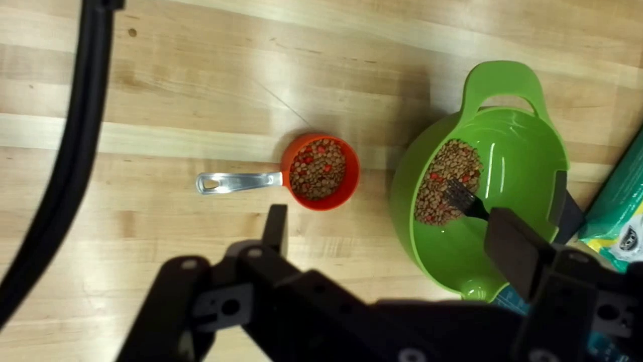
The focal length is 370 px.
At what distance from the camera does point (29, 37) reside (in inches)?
11.21

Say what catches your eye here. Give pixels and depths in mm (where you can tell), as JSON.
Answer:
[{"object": "cable", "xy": [75, 146]}, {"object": "green bowl", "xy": [527, 156], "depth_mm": 396}, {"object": "red measuring cup", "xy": [347, 188], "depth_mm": 369}, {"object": "black fork", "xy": [469, 203], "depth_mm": 421}]

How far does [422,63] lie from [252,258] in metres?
0.341

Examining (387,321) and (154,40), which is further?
(154,40)

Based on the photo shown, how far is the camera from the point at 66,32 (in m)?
0.291

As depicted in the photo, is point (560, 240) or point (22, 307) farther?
point (560, 240)

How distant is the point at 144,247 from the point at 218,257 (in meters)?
0.068

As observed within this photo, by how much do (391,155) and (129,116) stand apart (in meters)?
0.259

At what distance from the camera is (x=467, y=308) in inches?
3.73

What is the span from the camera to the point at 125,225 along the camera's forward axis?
0.336 m

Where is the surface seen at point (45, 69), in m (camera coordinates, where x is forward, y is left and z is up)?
(0.292, 0.219, 0.088)

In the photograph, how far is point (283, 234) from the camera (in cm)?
13.1

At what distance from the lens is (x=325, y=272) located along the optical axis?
41.5cm

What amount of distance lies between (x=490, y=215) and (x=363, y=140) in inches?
9.44

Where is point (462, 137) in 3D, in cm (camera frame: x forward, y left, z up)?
(41.0, -15.6, 4.9)

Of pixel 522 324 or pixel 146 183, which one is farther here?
pixel 146 183

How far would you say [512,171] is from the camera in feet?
1.369

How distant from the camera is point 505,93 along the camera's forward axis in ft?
1.084
